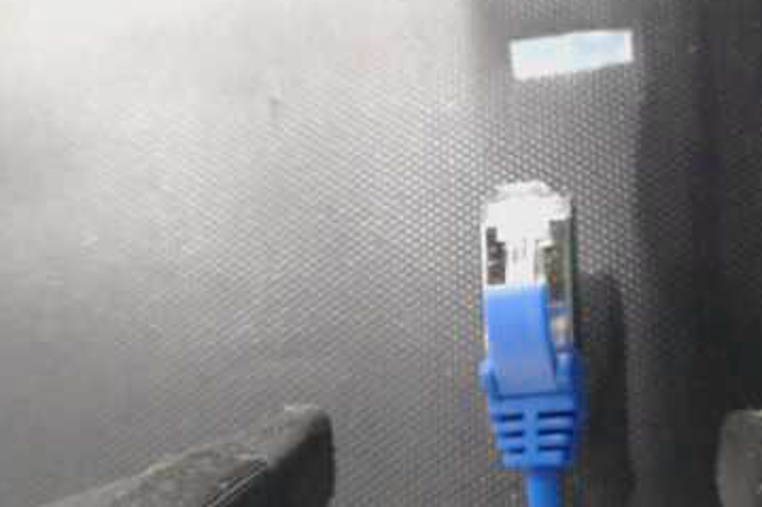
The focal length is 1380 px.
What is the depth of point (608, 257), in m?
0.19
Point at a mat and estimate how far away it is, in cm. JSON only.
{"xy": [162, 291], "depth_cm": 19.9}
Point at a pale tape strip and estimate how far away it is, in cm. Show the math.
Pixel: (574, 56)
Edge pixels: (509, 62), (633, 45)
Apparent span = √((633 - 509)² + (62 - 45)²) = 125 px
True span ≈ 1.8 cm
Depth = focal length · true span / apparent span = 1380 · 1.8 / 125 = 19.9 cm
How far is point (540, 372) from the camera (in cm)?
15.8
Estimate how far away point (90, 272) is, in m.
0.20
